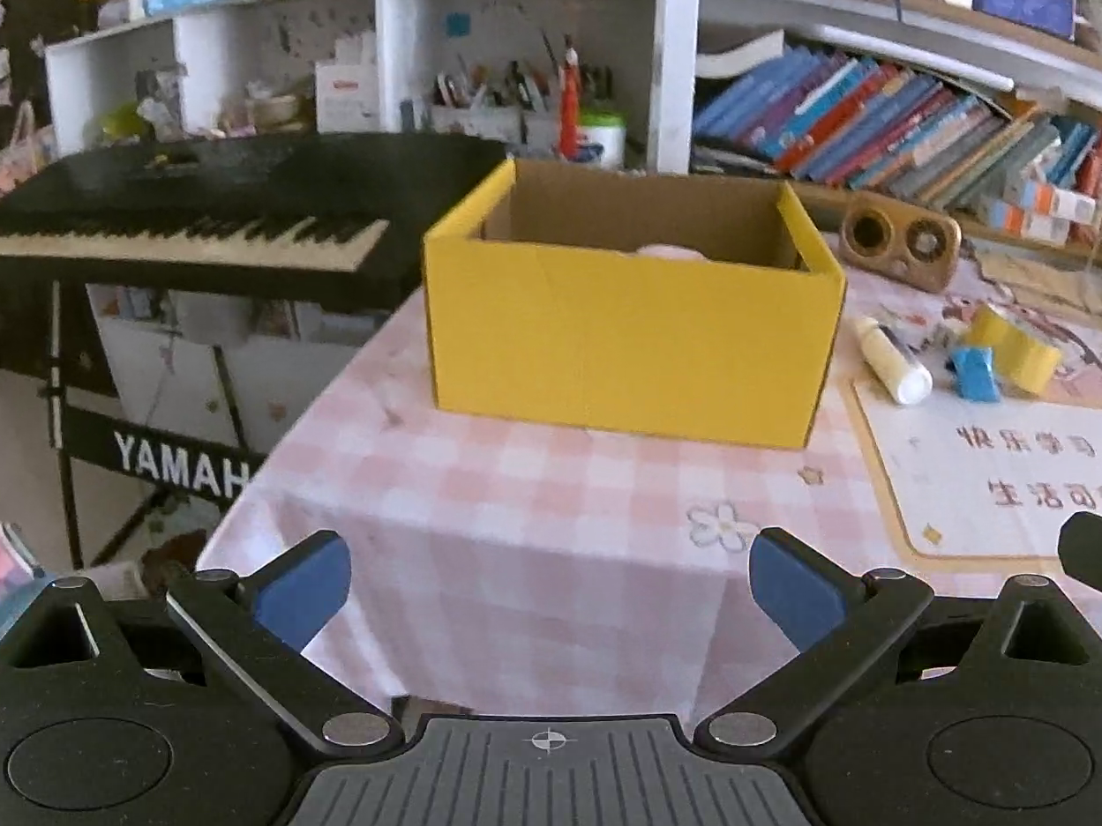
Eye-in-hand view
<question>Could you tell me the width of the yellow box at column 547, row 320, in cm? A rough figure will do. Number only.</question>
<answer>23</answer>
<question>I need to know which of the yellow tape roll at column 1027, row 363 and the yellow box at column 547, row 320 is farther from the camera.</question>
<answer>yellow tape roll</answer>
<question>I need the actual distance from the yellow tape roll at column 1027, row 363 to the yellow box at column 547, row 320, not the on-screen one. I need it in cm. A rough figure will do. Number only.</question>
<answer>38</answer>
